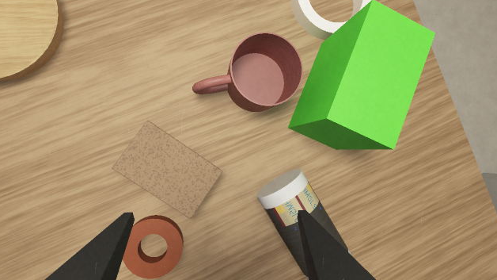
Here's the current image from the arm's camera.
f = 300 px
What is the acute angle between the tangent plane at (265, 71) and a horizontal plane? 0°
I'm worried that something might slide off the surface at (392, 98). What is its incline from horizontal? 0°
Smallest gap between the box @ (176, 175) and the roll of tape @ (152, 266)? 0.018 m
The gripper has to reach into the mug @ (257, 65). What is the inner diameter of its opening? 0.076 m
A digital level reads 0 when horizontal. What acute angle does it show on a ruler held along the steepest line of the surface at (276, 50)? 88°
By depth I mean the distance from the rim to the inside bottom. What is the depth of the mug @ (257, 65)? 0.060 m
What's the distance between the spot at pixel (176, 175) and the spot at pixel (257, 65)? 0.167 m
